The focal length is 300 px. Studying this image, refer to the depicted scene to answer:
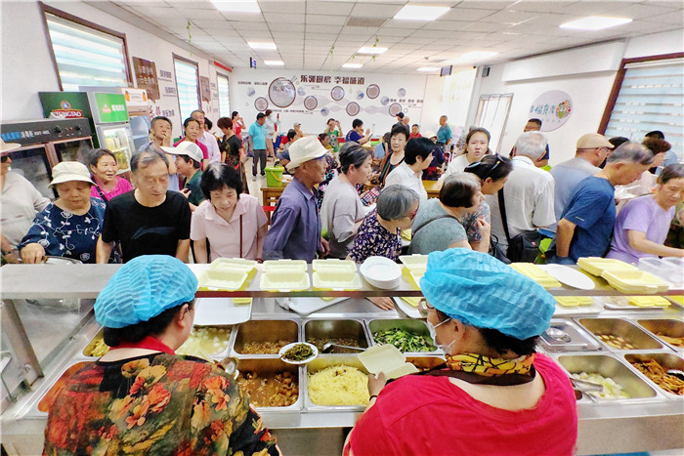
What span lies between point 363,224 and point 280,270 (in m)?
0.93

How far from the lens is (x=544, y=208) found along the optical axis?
120 inches

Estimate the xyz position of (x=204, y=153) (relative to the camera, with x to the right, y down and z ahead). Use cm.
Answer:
(-256, -139, 568)

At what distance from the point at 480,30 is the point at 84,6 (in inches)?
274

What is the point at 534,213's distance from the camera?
10.2 feet

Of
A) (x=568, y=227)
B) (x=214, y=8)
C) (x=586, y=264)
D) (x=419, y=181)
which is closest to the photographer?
(x=586, y=264)

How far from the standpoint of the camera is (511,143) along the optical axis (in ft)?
33.0

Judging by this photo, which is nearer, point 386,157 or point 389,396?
point 389,396

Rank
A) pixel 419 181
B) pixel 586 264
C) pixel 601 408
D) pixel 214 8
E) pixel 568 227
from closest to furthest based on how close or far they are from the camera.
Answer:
pixel 601 408 < pixel 586 264 < pixel 568 227 < pixel 419 181 < pixel 214 8

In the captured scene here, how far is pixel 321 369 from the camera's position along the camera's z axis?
1852 millimetres

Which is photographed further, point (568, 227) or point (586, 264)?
point (568, 227)

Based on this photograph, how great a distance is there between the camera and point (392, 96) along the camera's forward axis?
1523 centimetres

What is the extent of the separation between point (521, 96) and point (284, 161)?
8.09 m

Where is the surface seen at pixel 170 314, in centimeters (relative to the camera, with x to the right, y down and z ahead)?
(-62, 32, 111)

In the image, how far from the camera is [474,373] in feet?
3.26

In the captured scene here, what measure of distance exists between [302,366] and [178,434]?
913 mm

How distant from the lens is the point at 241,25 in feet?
21.1

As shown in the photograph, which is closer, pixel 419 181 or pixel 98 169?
pixel 98 169

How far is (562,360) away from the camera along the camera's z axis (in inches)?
77.5

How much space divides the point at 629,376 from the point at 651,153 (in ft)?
6.51

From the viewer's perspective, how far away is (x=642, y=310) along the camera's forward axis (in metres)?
2.25

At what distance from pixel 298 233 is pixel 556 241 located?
8.14 ft

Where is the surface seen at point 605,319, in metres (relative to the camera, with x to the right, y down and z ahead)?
(1.92, 0.67, 2.22)
